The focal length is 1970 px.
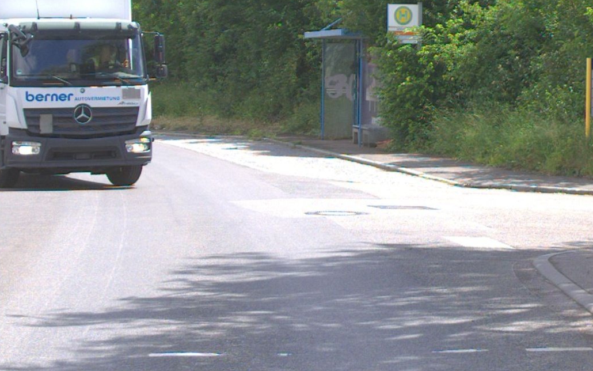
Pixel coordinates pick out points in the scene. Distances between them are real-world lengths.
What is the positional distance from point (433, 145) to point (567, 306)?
1245 inches

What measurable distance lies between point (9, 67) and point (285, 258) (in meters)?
14.8

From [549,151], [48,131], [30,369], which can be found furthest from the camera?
[549,151]

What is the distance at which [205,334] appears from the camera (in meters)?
12.1

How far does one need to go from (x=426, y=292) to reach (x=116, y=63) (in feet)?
58.8

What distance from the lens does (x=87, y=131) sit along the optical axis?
3029 cm

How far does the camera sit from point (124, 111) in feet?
100

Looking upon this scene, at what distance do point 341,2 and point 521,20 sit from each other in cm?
1239

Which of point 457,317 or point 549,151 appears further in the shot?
point 549,151

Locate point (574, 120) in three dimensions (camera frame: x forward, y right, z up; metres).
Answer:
(36.35, 5.14, 1.20)

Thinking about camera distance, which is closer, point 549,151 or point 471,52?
point 549,151

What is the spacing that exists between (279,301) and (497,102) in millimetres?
29791

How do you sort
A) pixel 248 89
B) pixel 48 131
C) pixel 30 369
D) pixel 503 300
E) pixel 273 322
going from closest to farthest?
pixel 30 369, pixel 273 322, pixel 503 300, pixel 48 131, pixel 248 89

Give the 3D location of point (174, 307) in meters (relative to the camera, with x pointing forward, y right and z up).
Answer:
(13.43, -0.83, -0.82)

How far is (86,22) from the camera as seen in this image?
100 ft

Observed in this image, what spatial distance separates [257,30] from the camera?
65220mm

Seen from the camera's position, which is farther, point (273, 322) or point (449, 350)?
point (273, 322)

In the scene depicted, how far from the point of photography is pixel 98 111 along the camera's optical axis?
30256mm

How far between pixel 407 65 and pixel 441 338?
34.2m

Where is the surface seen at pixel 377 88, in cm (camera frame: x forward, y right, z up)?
(4758, 195, 233)

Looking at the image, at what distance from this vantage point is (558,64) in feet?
140

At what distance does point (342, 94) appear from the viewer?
52.4 m

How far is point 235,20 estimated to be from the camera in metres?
63.3
